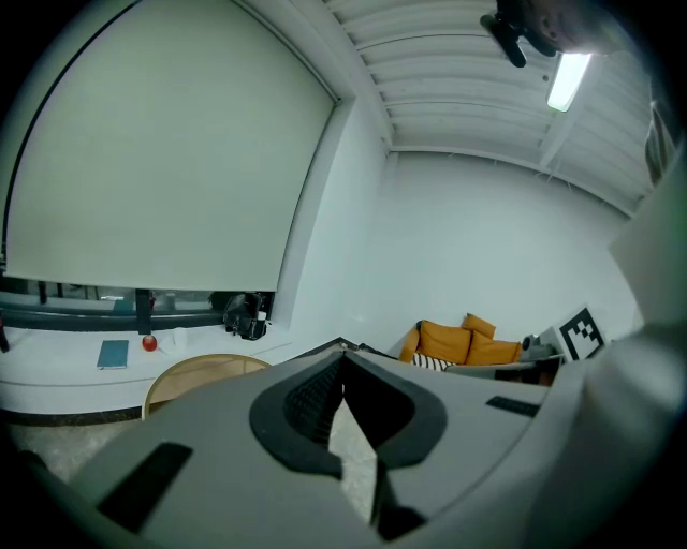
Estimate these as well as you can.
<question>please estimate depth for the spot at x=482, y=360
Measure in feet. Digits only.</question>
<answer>3.8</answer>
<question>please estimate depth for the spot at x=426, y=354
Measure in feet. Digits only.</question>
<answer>4.5</answer>
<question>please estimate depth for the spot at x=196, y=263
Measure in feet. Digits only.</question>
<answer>2.3</answer>
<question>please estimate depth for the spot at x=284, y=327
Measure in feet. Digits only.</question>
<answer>4.0</answer>
